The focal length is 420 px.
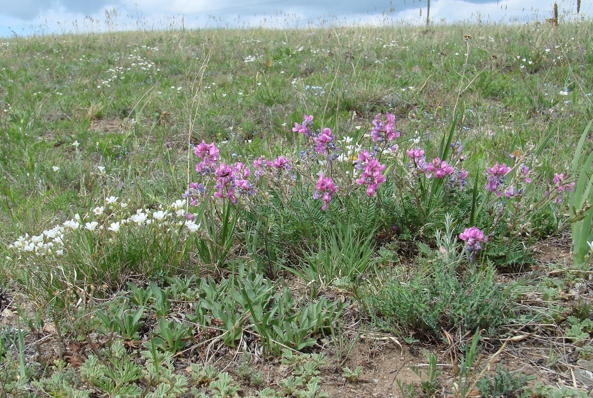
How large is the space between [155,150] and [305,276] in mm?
2719

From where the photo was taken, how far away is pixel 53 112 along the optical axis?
17.5 feet

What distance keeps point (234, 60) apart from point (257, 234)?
6.25 m

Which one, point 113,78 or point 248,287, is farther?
point 113,78

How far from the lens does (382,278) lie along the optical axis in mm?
2080

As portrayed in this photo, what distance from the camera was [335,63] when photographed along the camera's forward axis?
6617 mm

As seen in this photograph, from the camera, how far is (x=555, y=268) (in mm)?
2107

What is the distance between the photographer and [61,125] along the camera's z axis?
4.91 m

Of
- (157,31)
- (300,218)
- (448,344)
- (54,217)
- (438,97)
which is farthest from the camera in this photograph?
(157,31)

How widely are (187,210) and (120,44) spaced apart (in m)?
9.06

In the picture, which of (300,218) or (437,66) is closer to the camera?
(300,218)

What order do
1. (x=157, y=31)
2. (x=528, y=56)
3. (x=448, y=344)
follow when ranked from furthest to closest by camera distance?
(x=157, y=31) > (x=528, y=56) > (x=448, y=344)

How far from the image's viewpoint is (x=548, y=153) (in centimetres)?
343

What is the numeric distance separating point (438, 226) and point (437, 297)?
549 millimetres

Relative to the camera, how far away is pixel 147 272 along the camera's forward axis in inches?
89.0

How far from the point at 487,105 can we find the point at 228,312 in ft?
13.8

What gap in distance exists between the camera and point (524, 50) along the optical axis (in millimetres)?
6359

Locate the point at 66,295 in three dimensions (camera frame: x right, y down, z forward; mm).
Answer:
(-1050, 438, 1897)

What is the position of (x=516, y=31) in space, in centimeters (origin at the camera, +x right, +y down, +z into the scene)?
(427, -325, 806)

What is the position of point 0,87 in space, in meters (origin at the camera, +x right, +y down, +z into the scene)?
(-4.70, -1.76, 6.61)

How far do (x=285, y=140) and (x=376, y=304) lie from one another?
2.72m

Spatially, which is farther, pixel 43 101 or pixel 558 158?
pixel 43 101

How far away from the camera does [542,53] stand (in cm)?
615
